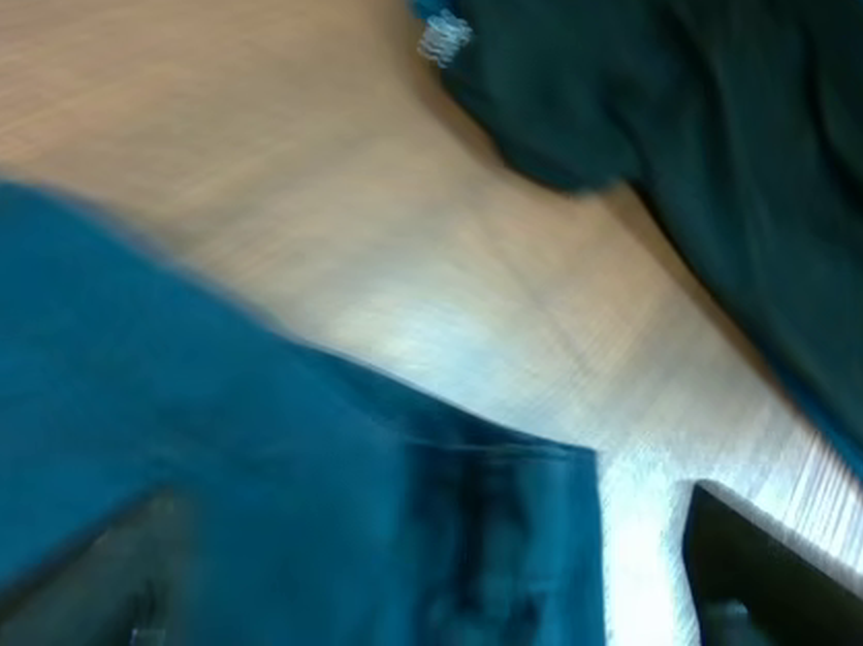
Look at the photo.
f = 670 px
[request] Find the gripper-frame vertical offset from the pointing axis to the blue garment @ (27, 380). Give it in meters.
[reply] down: 0.038
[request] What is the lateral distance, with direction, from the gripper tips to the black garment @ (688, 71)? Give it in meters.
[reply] right: 0.147
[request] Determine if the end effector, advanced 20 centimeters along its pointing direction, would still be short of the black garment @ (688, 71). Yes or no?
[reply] yes
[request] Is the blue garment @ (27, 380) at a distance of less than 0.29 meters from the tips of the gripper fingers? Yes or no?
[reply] yes
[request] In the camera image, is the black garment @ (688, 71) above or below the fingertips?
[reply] above
